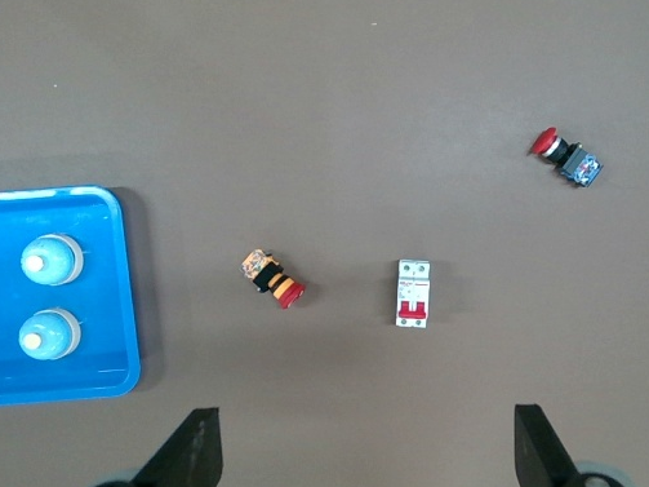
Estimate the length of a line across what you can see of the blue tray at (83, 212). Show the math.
True span ~ 26.2 cm
Edge pixels: (47, 188), (63, 399)
Span in pixels = sqrt((63 - 47)**2 + (399 - 188)**2) = 212 px
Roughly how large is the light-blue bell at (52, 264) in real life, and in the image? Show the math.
True span ~ 6.1 cm
Edge pixels: (52, 234), (52, 284)
Span in pixels = 284 - 234 = 50 px
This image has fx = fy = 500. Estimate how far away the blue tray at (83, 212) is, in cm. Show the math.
Distance from the camera = focal length * true span / span in pixels = 500 * 26.2 / 212 = 61.8 cm
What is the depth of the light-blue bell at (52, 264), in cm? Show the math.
Distance from the camera = focal length * true span / span in pixels = 500 * 6.1 / 50 = 61.0 cm
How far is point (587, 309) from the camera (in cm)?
63.0
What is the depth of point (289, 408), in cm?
64.7
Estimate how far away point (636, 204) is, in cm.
61.8
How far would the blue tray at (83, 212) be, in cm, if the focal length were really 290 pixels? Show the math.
Distance from the camera = focal length * true span / span in pixels = 290 * 26.2 / 212 = 35.8 cm
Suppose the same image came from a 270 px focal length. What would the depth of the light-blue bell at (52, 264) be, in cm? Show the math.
Distance from the camera = focal length * true span / span in pixels = 270 * 6.1 / 50 = 32.9 cm
